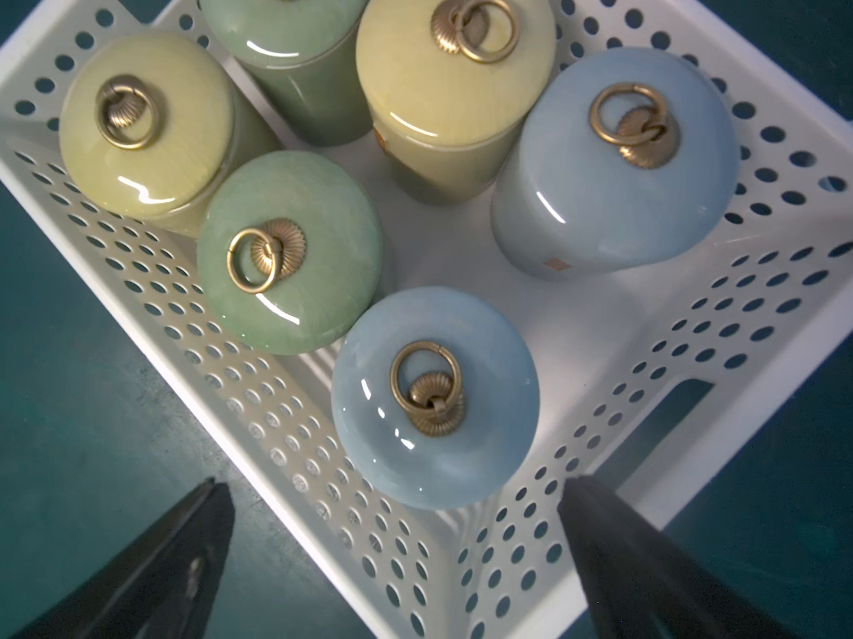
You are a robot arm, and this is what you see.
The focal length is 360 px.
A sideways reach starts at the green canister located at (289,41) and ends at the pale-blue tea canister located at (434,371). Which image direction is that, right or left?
right
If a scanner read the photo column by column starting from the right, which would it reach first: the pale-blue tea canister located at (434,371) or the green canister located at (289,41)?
the pale-blue tea canister
